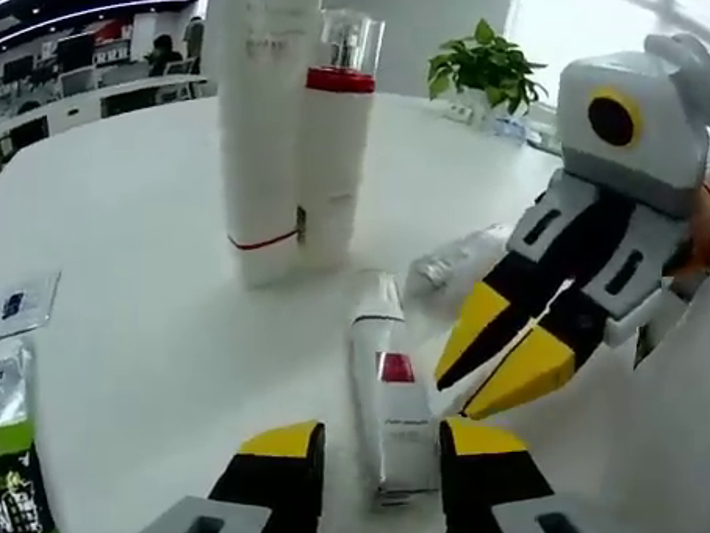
Camera distance of the red-banded bottle at (338, 136)?
[a] 18 cm [b] 12 cm
[a]
Camera distance of the red label at (396, 368)?
[a] 13 cm [b] 19 cm
[a]
Camera distance of point (629, 166)?
[a] 10 cm [b] 6 cm
[a]
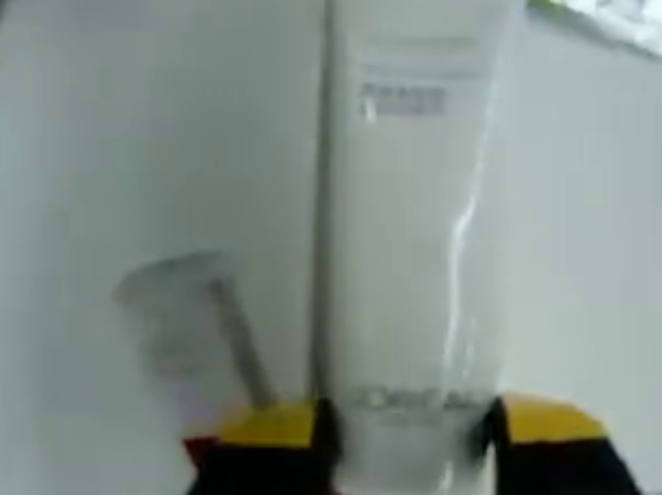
Camera distance of the white tube at (403, 228)?
[a] 34 cm [b] 19 cm [c] 6 cm [d] 11 cm
[d]
Camera distance of point (550, 333)?
[a] 13 cm [b] 24 cm
[a]
Camera distance of point (563, 379)?
[a] 19 cm [b] 13 cm
[b]
